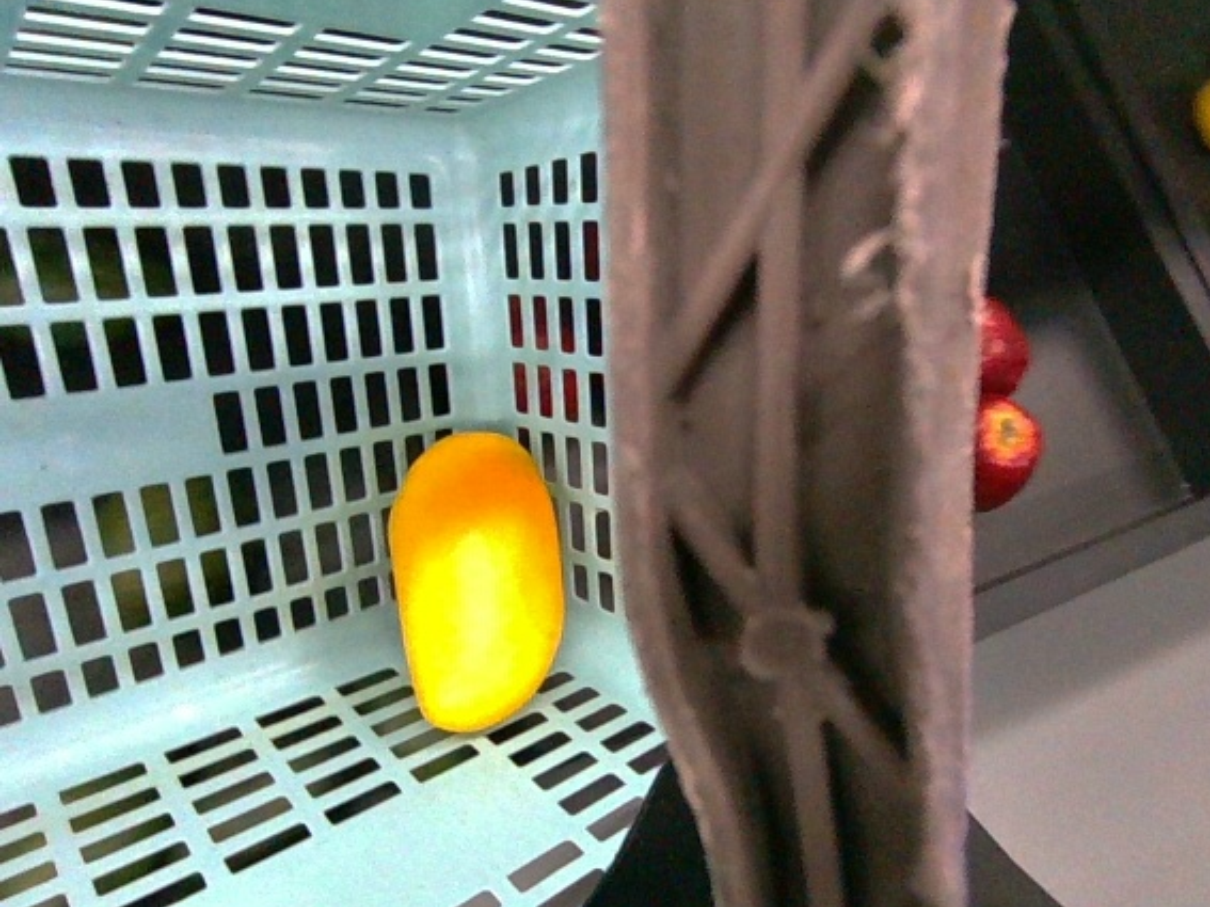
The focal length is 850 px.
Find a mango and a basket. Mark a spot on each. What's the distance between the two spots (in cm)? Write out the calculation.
Mango: pixel (474, 585), depth ~ 29.3 cm
Basket: pixel (216, 301), depth ~ 27.8 cm
Gap across the image ~ 12.5 cm
Depth gap = 29.3 - 27.8 = 1.5 cm
Straight-line distance = sqrt(gap across the image**2 + depth gap**2) = sqrt(12.5**2 + 1.5**2) = 12.6 cm
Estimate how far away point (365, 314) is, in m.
0.312
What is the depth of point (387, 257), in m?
0.311
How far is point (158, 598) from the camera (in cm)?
28.9
